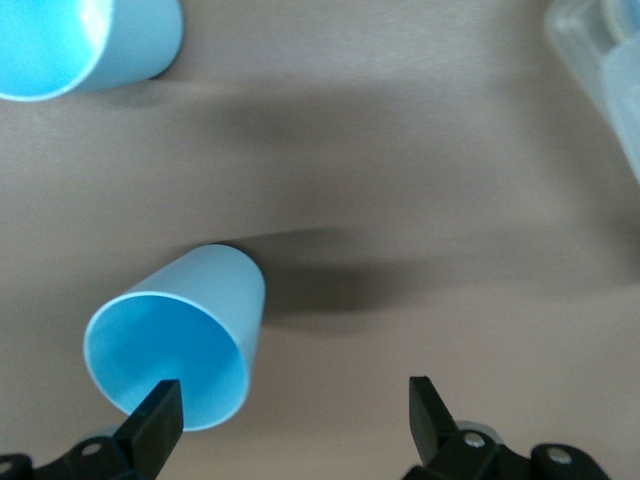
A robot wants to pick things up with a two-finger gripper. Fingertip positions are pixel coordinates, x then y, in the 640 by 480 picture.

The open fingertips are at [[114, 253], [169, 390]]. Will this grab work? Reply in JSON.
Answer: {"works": true}

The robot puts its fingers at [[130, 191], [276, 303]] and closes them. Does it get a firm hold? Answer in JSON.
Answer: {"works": false, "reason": "slips"}

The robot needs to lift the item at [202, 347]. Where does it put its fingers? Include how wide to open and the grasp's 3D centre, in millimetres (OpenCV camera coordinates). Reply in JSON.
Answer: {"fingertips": [[111, 287], [258, 375]], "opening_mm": 90, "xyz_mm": [-72, 49, 205]}

